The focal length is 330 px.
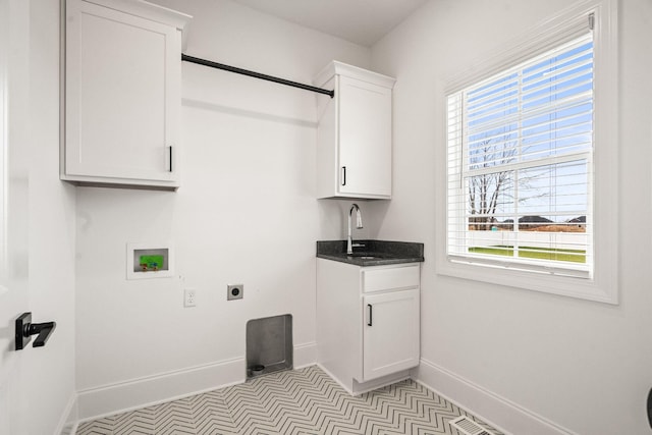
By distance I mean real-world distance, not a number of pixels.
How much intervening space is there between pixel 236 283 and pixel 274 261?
1.06ft

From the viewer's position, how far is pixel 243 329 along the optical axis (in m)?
2.45

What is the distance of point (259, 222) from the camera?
2510 millimetres

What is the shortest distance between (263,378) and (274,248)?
96 cm

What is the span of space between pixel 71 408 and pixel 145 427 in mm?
401

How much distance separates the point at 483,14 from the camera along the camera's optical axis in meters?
2.04

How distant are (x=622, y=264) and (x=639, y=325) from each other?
0.83 feet

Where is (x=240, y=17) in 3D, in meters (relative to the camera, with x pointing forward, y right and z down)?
(2.46, -0.62, -1.47)

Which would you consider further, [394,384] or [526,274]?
[394,384]

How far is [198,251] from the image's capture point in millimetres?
2281

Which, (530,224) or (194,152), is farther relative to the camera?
(194,152)

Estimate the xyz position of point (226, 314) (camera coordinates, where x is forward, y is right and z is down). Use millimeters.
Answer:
(2385, -707, 689)

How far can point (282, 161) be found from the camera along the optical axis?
261 cm

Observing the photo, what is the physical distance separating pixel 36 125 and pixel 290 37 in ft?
6.33

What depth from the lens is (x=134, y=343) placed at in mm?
2086

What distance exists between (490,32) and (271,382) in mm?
2702

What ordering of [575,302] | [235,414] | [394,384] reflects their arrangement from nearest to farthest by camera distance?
1. [575,302]
2. [235,414]
3. [394,384]

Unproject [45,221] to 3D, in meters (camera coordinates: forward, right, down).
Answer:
(1.42, -1.19, 0.02)

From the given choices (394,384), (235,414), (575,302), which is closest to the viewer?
(575,302)

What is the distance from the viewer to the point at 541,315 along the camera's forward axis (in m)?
1.73

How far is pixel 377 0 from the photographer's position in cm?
243

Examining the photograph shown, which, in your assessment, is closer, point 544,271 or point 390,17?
point 544,271

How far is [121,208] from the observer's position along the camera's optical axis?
205 centimetres
